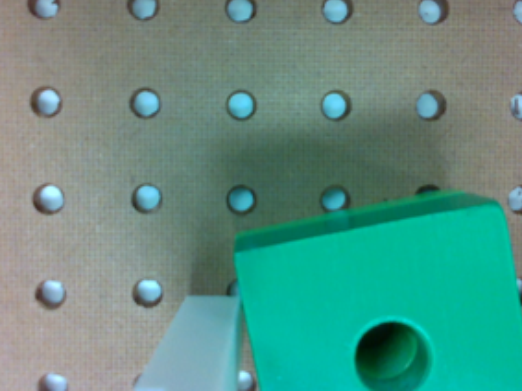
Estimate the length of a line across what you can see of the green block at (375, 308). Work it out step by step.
Actual size ≈ 5.8 cm
Opposite edges: (250, 329), (515, 285)
Size in pixels = √((515 − 250)² + (329 − 285)²) = 269 px
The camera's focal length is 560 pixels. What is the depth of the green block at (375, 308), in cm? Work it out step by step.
Distance from the camera = focal length × actual size / size in pixels = 560 × 5.8 / 269 = 12.1 cm
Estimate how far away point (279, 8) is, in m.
0.149
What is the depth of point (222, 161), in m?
0.151
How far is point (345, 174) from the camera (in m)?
0.152
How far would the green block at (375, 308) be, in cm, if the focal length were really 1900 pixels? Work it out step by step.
Distance from the camera = focal length × actual size / size in pixels = 1900 × 5.8 / 269 = 41.0 cm
